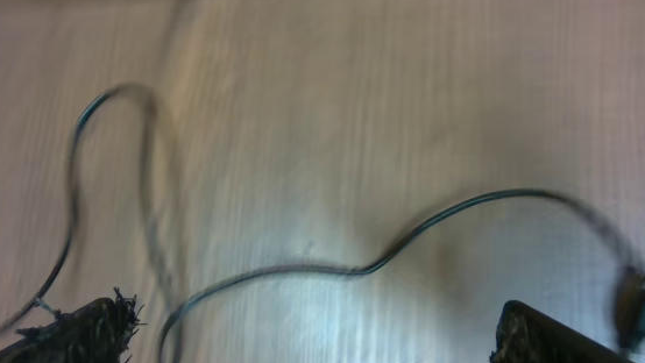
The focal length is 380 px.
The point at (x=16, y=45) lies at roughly 34.8 cm from the camera.
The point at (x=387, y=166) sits 26.8 cm from the camera.
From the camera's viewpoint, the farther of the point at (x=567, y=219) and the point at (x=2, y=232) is the point at (x=2, y=232).
